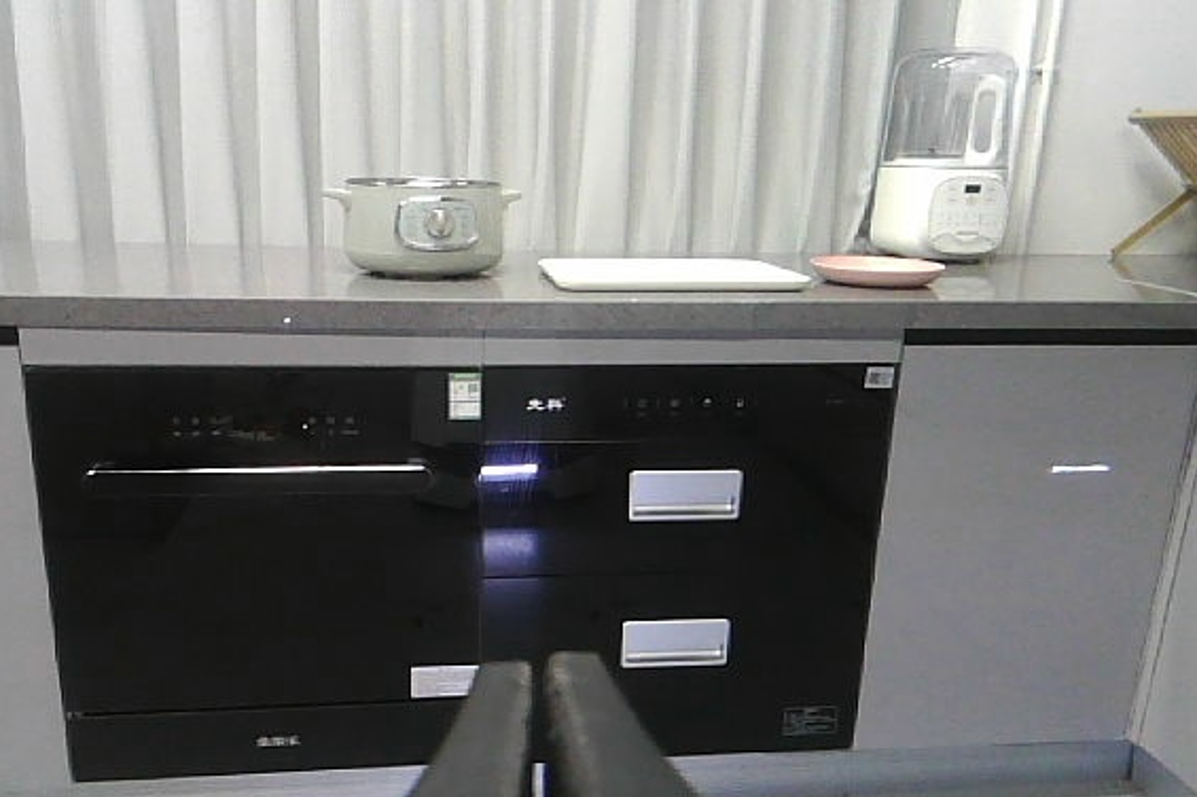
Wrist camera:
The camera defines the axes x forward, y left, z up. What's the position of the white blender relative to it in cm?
(188.4, -74.6, 60.5)
